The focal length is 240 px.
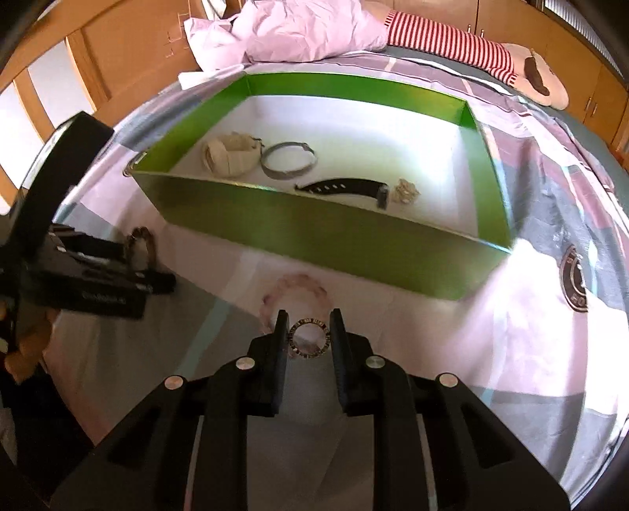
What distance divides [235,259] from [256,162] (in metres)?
0.110

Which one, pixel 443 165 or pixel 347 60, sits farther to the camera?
pixel 347 60

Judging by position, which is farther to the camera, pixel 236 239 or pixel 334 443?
pixel 236 239

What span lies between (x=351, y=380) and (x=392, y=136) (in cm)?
27.5

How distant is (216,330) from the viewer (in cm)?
15.7

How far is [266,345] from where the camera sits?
92 millimetres

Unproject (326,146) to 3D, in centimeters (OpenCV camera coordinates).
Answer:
(1.8, -12.2, 25.0)

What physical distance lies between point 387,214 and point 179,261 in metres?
0.172

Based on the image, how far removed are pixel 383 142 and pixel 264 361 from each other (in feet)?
0.852

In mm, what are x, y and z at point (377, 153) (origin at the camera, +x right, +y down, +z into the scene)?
(73, -112, 240)

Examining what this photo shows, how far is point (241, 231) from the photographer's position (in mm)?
173

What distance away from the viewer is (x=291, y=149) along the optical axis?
25.1 cm

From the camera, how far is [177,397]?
0.057 meters

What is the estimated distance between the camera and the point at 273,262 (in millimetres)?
181

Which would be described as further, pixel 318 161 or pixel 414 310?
pixel 318 161

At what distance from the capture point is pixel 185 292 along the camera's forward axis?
17.4 centimetres

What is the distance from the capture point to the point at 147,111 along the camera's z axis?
0.407 metres
